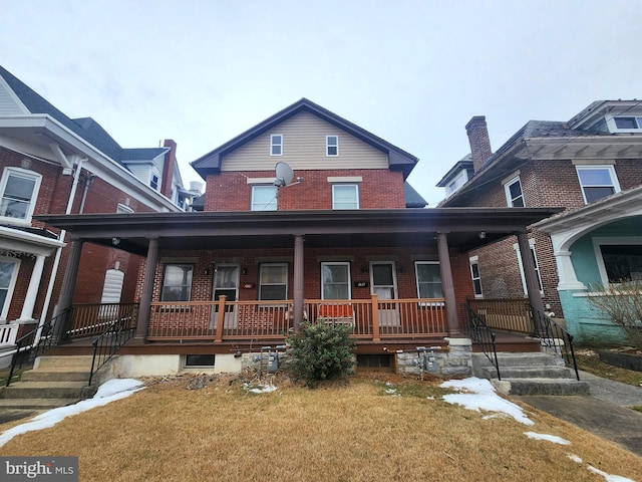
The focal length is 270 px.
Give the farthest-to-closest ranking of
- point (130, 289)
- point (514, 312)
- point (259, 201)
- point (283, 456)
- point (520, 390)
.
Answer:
1. point (130, 289)
2. point (259, 201)
3. point (514, 312)
4. point (520, 390)
5. point (283, 456)

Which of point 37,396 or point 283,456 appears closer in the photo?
point 283,456

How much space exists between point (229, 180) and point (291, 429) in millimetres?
9076

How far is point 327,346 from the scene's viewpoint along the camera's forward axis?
18.4 feet

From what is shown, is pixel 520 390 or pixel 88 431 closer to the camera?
pixel 88 431

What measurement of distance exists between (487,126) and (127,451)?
66.0 feet

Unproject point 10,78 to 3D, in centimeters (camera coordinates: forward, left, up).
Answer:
(1077, 1259, 657)

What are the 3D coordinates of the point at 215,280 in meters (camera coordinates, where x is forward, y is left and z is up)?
(9.34, 3.72, -1.39)

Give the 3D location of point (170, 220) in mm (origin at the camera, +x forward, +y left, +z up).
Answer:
(7055, 4013, 547)

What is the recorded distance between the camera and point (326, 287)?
9320mm

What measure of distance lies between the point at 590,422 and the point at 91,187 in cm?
1651

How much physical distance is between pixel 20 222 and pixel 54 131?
3.37 meters

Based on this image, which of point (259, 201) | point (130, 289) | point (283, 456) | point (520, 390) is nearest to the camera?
point (283, 456)

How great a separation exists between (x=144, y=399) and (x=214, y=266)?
15.7 feet

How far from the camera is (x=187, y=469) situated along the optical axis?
2932mm

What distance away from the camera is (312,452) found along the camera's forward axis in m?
3.24

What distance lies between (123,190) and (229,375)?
11.8 m

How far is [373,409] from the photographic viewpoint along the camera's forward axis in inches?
175

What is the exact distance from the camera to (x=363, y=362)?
6.71 metres

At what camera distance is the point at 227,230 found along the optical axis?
7.24 m

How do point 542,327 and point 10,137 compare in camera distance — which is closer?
point 542,327

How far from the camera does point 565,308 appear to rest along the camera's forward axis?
9242mm

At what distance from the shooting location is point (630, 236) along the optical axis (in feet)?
32.3
